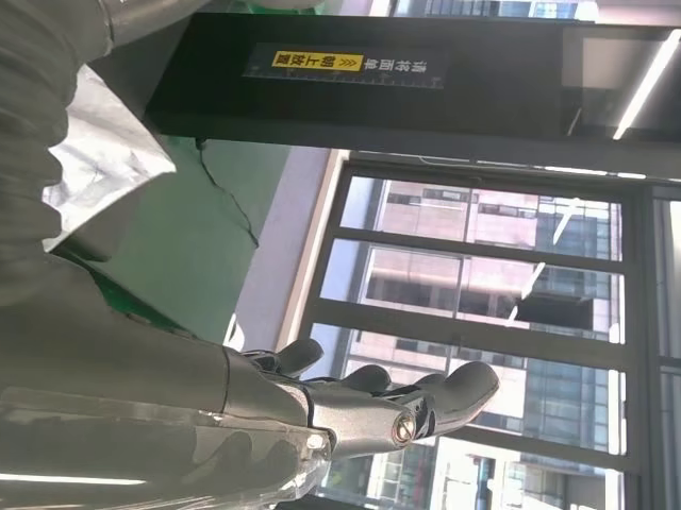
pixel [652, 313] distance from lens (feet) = 8.4
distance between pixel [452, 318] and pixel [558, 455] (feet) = 3.2
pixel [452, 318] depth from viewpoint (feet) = 9.5
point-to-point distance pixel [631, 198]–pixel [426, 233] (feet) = 4.6
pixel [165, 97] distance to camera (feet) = 1.6
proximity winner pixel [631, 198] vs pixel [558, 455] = pixel [558, 455]
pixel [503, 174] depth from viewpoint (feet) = 10.7
